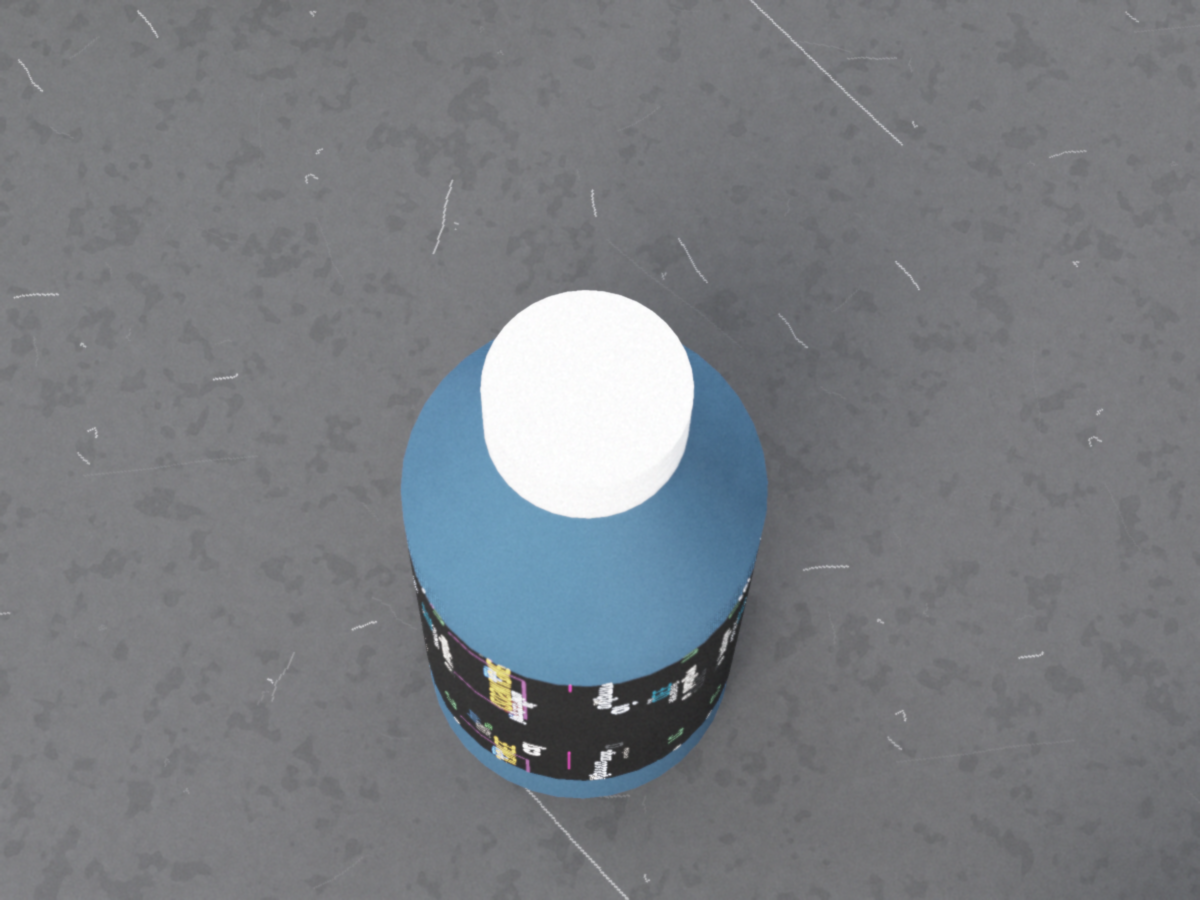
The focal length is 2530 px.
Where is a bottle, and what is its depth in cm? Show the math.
Position in the image: (582, 544)
Edges: (402, 502), (749, 584)
Apparent span = sqrt((749 - 402)^2 + (584 - 502)^2) = 357 px
Actual span ≈ 5.6 cm
Distance = focal length * actual span / apparent span = 2530 * 5.6 / 357 = 39.7 cm
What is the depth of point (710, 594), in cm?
38.9
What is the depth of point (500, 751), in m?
0.458
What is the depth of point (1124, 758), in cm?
48.1
